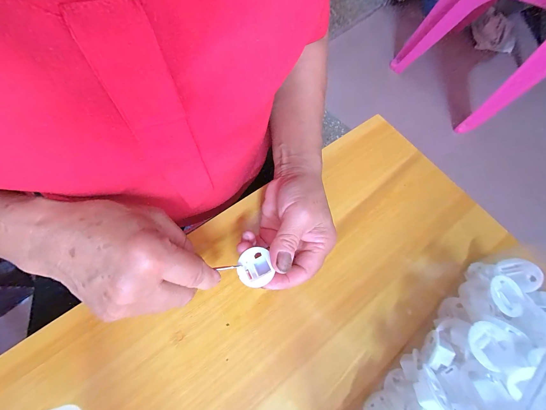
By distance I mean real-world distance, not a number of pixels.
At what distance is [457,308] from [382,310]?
0.069 meters

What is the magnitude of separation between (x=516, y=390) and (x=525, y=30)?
5.652ft

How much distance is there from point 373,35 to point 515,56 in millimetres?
697

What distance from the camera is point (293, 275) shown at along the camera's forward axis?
20.4 centimetres

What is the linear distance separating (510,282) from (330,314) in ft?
0.521

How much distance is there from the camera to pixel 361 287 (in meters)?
0.253

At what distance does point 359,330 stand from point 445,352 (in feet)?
0.230

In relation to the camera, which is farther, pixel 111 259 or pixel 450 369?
pixel 450 369

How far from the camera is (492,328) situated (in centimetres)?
18.3

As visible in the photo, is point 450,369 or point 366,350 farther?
point 366,350

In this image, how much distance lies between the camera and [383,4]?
1279 mm

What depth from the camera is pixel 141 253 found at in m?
0.143

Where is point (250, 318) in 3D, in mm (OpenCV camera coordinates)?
(-22, 112, 234)

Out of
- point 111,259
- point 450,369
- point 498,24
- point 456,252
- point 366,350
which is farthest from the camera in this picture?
point 498,24

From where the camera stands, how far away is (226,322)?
0.232 m

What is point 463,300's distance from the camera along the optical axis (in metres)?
0.231

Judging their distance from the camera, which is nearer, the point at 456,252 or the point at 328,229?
the point at 328,229

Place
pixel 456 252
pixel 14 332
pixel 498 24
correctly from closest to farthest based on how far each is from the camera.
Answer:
pixel 456 252 → pixel 14 332 → pixel 498 24

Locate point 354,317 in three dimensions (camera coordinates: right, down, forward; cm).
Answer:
(8.4, 11.6, 24.3)

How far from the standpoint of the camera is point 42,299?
30.9cm

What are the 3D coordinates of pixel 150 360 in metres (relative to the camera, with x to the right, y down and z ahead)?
(-0.113, 0.143, 0.218)

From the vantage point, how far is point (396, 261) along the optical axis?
0.872 feet

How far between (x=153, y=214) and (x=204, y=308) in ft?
0.375
